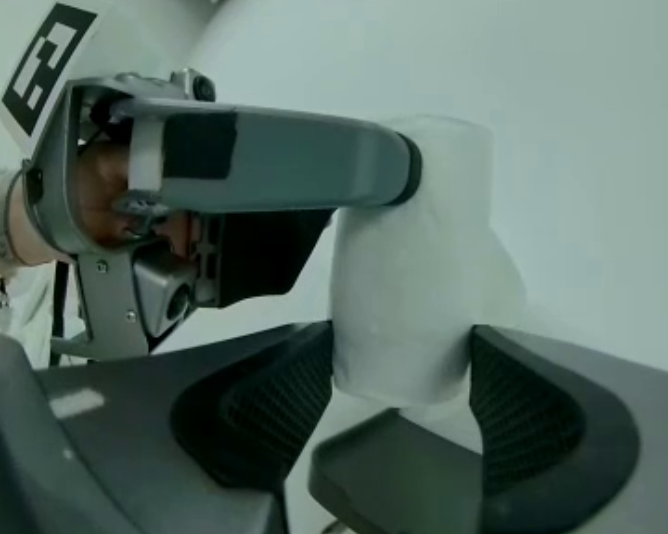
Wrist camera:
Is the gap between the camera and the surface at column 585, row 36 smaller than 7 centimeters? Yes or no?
no
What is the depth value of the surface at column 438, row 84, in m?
Roughly 0.190 meters.
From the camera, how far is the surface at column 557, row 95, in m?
I'd say 0.123 meters.
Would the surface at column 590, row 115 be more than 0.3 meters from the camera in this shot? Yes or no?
no
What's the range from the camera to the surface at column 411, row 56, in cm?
I'd say 21.3 centimeters.
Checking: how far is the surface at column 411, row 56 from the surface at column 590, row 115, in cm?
I'd say 17.9 centimeters.
